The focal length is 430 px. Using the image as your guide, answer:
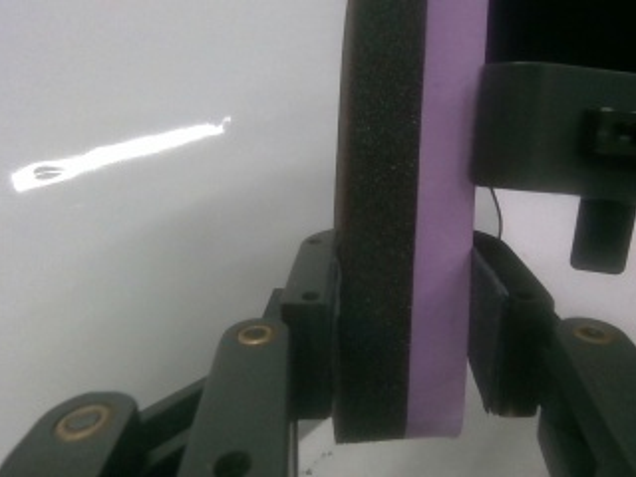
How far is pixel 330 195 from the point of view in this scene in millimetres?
228

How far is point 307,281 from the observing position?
0.262ft

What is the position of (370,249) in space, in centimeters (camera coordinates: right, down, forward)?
(1.0, 0.2, 8.2)

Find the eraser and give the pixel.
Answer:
[414,199]

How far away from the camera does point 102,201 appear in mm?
171

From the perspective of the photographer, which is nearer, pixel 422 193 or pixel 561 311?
pixel 422 193

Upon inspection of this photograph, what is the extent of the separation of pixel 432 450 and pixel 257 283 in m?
0.119

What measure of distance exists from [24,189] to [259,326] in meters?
0.130

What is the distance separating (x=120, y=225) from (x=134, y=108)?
49 mm

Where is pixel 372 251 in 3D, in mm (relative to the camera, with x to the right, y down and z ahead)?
(11, 2, 82)

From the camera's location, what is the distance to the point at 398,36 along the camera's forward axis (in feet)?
0.252

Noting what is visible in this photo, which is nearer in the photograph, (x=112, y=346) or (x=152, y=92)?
(x=112, y=346)

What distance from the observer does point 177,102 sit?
0.193 metres

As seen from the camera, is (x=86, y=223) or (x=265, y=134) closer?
(x=86, y=223)

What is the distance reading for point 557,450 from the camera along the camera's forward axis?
63mm

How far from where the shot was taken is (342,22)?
252 mm

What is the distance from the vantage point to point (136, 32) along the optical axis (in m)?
0.189

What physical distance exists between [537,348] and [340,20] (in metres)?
0.236
